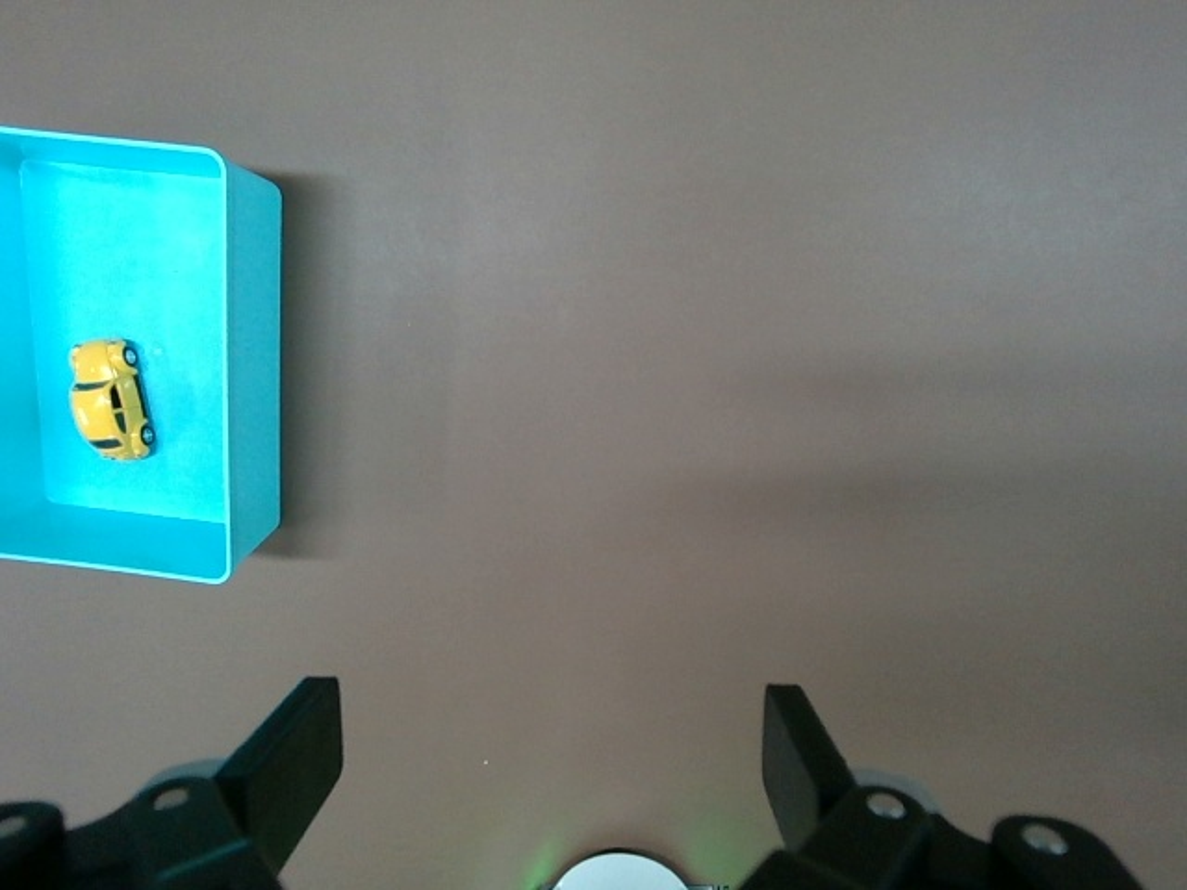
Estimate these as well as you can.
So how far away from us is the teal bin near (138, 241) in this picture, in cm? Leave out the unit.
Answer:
60.5
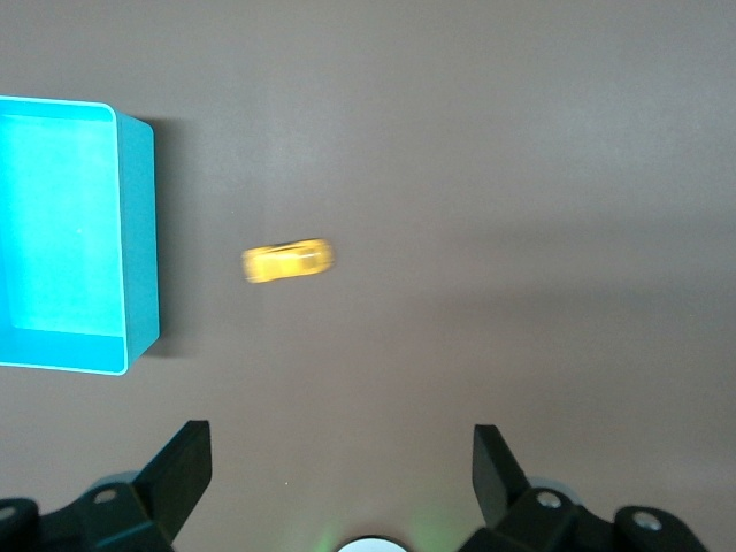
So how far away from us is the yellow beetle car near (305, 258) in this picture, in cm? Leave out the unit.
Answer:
61.4
